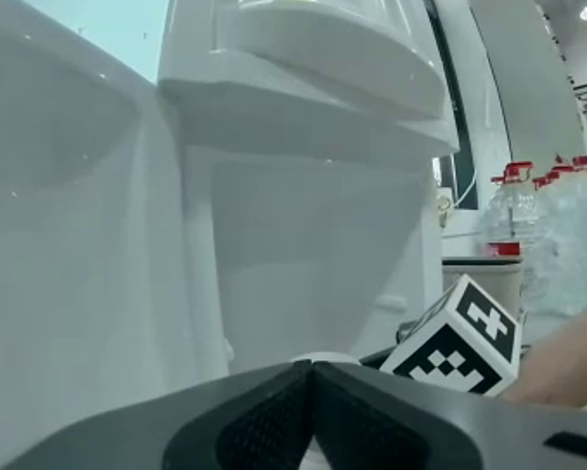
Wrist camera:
- how far between the spot at (220, 372) and the spot at (470, 18)
Report lengths in centimetres.
- ~234 cm
- I want to know how far the spot at (220, 372) is from the camera. Report lengths in centimetres.
- ~17 cm
- How far is the spot at (272, 59) from me, looking through this camera? Report lengths in centimetres.
- ~14 cm
